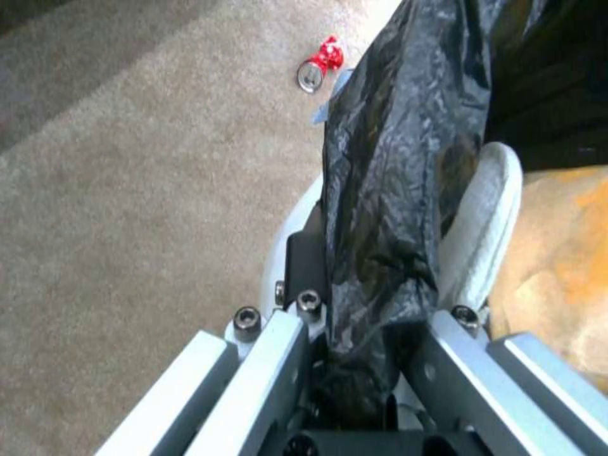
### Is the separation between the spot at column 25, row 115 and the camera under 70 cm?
yes

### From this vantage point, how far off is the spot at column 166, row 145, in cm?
49.8 cm

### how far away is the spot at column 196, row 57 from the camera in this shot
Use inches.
22.7 in

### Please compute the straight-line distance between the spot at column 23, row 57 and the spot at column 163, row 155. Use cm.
21.6 cm

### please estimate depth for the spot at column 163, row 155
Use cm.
49.2 cm

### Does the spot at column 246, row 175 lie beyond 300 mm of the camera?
yes

